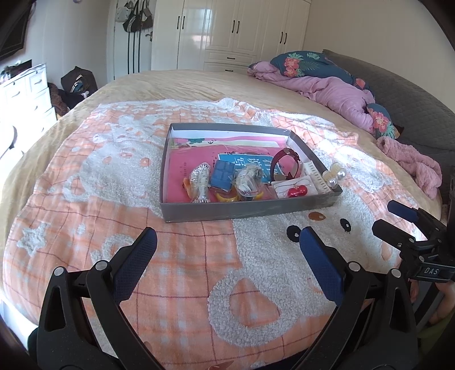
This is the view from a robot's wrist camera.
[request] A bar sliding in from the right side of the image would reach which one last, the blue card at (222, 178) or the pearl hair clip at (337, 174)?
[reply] the blue card
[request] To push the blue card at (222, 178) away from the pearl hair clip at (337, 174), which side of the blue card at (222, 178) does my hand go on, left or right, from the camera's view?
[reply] right
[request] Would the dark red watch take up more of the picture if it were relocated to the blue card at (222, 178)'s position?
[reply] yes
